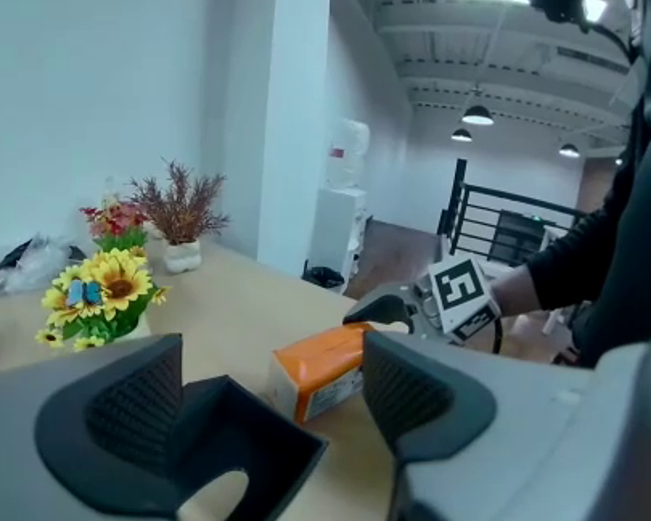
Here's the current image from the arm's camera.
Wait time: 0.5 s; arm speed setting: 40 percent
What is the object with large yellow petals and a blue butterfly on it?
It is a bunch of artificial-looking sunflowers in a pot.

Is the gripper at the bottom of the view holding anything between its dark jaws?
No, its jaws are open and nothing is gripped firmly between them.

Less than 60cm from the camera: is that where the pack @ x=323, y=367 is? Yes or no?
yes

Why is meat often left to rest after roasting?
Resting lets the juices settle so that less is lost when the meat is sliced.

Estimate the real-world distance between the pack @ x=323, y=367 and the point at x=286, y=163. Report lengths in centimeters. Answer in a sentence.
The actual distance between the pack @ x=323, y=367 and the point at x=286, y=163 is close to 102.4cm.

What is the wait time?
The wait time is 0.5 s.

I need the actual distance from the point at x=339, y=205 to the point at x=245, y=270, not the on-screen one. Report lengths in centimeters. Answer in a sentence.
The distance separating the point at x=339, y=205 and the point at x=245, y=270 is roughly 111.1cm.

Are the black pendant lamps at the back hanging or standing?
Hanging from the ceiling

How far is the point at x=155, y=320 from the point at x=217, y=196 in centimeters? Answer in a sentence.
Measured point to point, the point at x=155, y=320 and the point at x=217, y=196 are 85.9cm apart.

